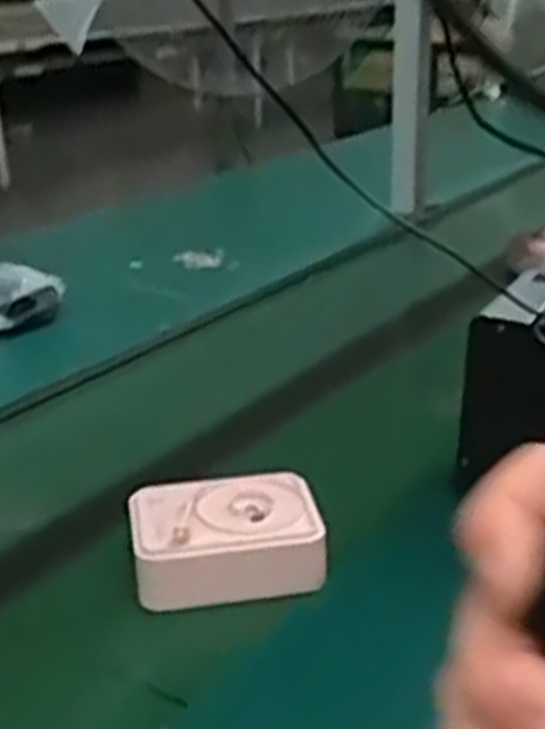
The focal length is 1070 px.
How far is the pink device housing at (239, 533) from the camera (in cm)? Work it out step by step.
Endpoints: (132, 554), (326, 531)
True span ≈ 13.5 cm
Apparent span = √((326 - 132)² + (554 - 531)²) = 195 px
Distance from the camera = focal length · true span / apparent span = 1070 · 13.5 / 195 = 74.1 cm
